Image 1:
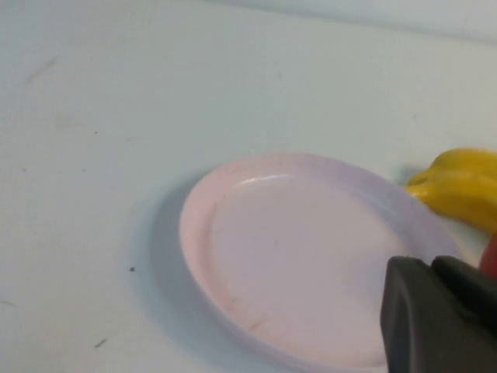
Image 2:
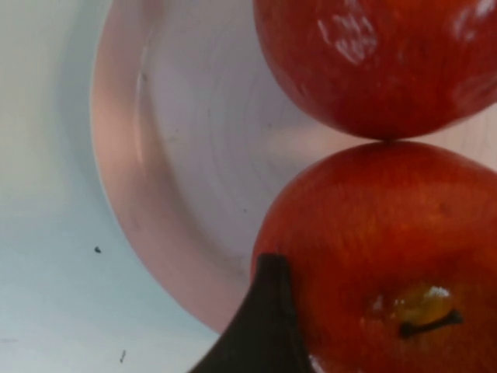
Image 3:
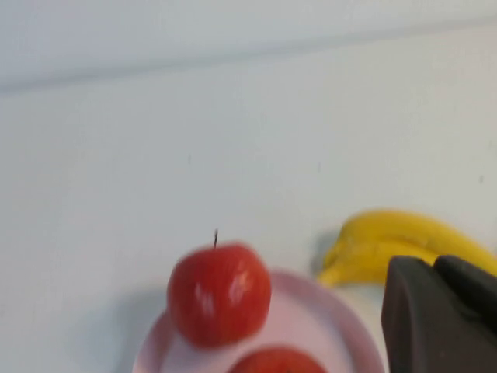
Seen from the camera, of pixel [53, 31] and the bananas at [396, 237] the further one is pixel [53, 31].
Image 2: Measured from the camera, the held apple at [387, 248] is 96 millimetres away.
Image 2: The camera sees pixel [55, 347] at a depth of 227 millimetres.
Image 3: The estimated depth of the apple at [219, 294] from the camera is 323 millimetres.
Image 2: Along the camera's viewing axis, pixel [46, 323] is 225 millimetres out.
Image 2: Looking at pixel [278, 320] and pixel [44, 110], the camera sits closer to pixel [278, 320].
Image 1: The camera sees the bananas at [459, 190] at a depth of 360 millimetres.
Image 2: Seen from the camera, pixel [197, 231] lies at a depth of 203 millimetres.
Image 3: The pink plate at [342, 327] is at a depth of 388 millimetres.
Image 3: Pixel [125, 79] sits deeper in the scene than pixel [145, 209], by 200 millimetres.
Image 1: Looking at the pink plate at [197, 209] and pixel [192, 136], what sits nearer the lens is the pink plate at [197, 209].
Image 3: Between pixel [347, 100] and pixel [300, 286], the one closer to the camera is pixel [300, 286].
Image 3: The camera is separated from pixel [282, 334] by 389 millimetres.
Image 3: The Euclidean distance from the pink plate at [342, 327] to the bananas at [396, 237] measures 96 millimetres.
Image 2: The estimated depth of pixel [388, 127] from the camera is 112 millimetres.
